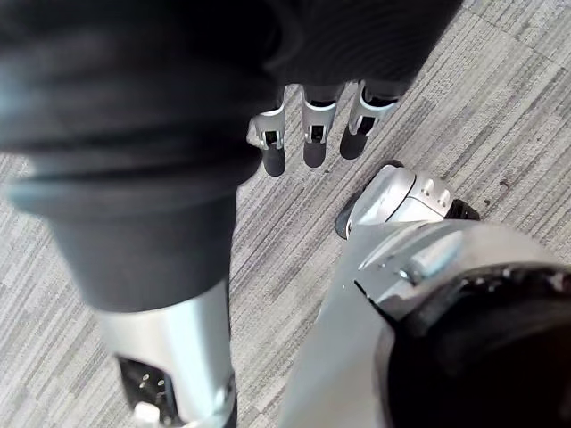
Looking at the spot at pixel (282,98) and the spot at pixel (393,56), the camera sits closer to the spot at pixel (393,56).
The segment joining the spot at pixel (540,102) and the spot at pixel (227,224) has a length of 64.8 cm.
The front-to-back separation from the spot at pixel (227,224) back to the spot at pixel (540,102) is 39.4 cm.
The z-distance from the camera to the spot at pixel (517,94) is 46.9 cm.
